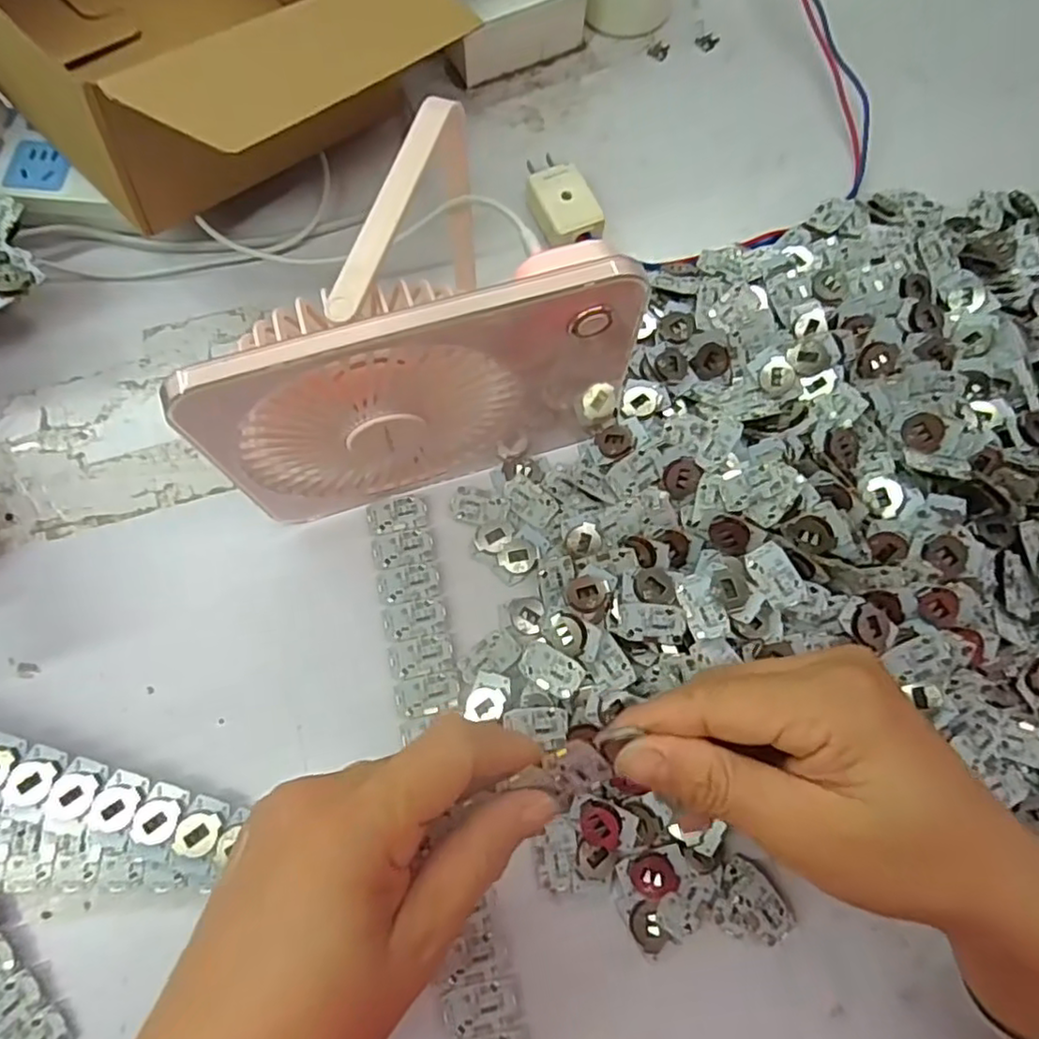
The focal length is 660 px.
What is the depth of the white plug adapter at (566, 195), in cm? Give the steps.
Edges: (545, 154), (586, 239)
Physical span ~ 5.6 cm
Apparent span = sqrt((586 - 545)**2 + (239 - 154)**2) = 94 px
Depth = focal length * physical span / apparent span = 660 * 5.6 / 94 = 39.3 cm
